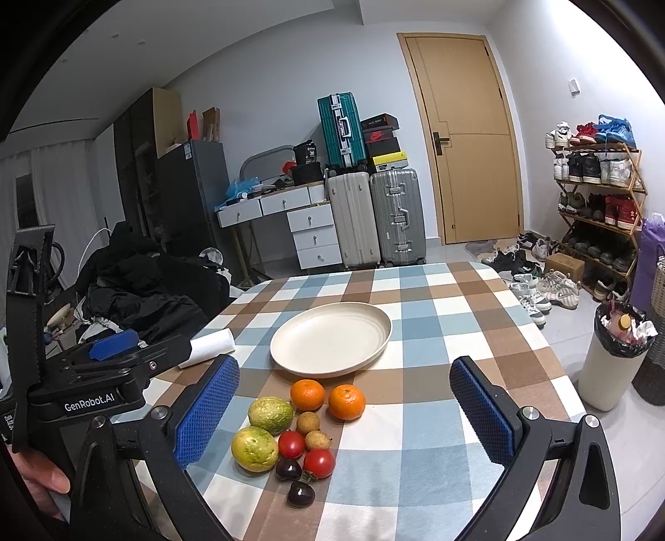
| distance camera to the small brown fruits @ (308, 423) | 0.26 m. |
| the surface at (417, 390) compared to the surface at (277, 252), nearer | The surface at (417, 390). |
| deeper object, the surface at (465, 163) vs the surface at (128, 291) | The surface at (465, 163). |
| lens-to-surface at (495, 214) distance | 2.16 m. |
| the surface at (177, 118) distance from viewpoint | 1.98 m. |
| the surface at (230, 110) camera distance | 2.00 m. |
